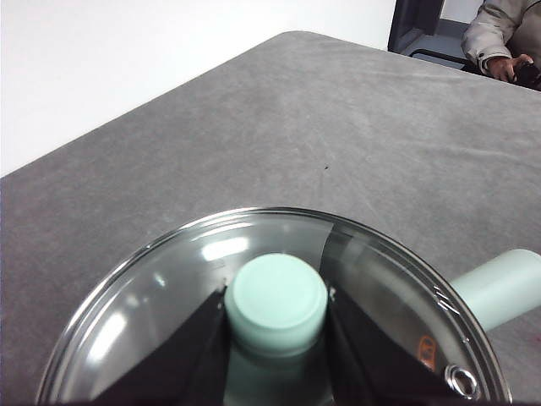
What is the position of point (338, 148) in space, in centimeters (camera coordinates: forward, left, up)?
(48.4, -7.8, 7.0)

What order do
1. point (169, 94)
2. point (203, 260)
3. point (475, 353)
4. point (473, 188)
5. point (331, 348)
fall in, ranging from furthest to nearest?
point (169, 94) > point (473, 188) > point (203, 260) > point (475, 353) > point (331, 348)

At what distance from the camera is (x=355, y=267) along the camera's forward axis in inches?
6.61

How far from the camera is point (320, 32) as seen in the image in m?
0.89

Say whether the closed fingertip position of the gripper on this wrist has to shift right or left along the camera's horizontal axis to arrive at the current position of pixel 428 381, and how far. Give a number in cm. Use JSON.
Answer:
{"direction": "right", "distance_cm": 2.7}

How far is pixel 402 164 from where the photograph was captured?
18.17 inches

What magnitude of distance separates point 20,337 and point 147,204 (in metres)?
0.16

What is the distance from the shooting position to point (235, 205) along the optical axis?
404 mm

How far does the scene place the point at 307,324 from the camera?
0.320ft

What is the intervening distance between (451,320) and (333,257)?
5.3 cm

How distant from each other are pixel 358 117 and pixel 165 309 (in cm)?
44.5

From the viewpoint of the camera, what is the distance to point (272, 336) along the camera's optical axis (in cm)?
9.5

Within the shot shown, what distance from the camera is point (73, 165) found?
1.463ft

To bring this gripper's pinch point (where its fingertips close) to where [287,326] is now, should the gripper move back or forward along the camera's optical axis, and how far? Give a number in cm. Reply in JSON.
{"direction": "back", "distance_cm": 2.8}

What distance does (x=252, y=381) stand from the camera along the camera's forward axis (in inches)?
4.03

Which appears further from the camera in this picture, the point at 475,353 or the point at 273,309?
the point at 475,353

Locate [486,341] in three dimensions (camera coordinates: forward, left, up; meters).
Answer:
(0.136, -0.074, -0.048)

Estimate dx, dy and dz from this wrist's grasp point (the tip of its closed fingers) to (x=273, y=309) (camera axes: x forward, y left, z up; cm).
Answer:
(-2.4, 0.2, 0.2)

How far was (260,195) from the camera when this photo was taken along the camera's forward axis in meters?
0.42

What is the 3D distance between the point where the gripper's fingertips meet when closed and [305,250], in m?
0.06

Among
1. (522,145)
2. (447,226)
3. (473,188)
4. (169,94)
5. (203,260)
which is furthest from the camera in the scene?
(169,94)

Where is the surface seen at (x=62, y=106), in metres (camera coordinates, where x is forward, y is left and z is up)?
(0.455, 0.252, 0.114)

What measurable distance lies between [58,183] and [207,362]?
16.18 inches

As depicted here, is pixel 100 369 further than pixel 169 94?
No

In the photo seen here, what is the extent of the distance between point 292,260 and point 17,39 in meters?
0.42

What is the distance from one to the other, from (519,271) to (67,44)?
47.6cm
